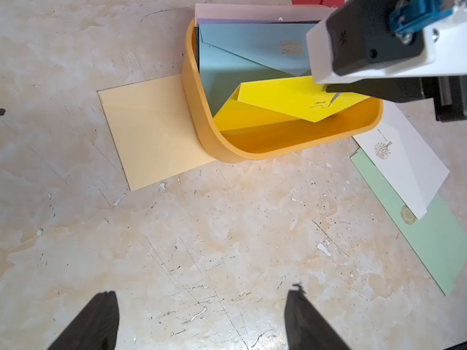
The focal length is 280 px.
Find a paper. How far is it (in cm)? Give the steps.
Location: (146, 110)
Opposite edges: (137, 83), (172, 176)
Size in the image = √((172 - 137)² + (176 - 83)²) = 99 px
Actual size ≈ 11.0 cm
Depth = focal length · actual size / size in the image = 280 · 11.0 / 99 = 31.1 cm
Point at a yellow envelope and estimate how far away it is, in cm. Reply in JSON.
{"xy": [275, 100], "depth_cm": 25.1}
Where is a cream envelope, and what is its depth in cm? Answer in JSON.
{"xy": [404, 158], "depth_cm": 42.8}
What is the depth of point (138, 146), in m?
0.30
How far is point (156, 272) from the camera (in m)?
0.28
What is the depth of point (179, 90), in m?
0.34
